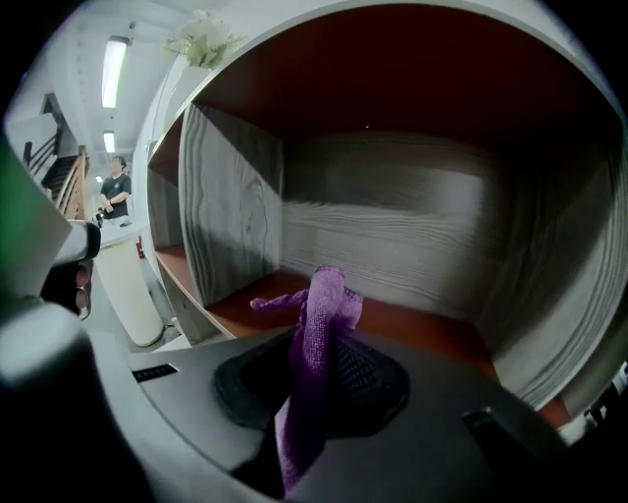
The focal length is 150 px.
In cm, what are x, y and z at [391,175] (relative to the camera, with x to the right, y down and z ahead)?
(8.4, -8.5, 14.3)

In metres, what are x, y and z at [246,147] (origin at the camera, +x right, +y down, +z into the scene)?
(-0.078, -0.119, 0.140)

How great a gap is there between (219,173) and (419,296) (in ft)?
0.859

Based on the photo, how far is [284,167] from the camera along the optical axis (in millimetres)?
206

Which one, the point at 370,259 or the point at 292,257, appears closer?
the point at 370,259

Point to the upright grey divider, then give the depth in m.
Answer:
[231,206], 0.145 m

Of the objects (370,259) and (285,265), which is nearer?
(370,259)

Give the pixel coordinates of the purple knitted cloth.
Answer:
[321, 330]

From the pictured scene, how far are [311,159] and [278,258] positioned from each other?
0.159 meters

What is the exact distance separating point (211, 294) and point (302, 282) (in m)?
0.119

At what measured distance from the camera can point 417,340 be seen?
11.5 cm

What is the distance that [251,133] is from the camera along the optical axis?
13.8 centimetres

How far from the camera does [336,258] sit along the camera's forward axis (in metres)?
0.201

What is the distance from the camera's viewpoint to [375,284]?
182 millimetres

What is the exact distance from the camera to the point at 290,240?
0.233 metres

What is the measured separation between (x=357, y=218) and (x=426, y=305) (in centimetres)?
13.9

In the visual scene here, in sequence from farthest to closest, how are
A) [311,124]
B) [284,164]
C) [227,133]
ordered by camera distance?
[284,164] > [311,124] > [227,133]

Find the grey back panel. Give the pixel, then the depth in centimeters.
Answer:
[392,221], 15.5 centimeters

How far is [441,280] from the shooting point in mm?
141

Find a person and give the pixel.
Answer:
(116, 187)

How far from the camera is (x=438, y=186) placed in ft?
0.401
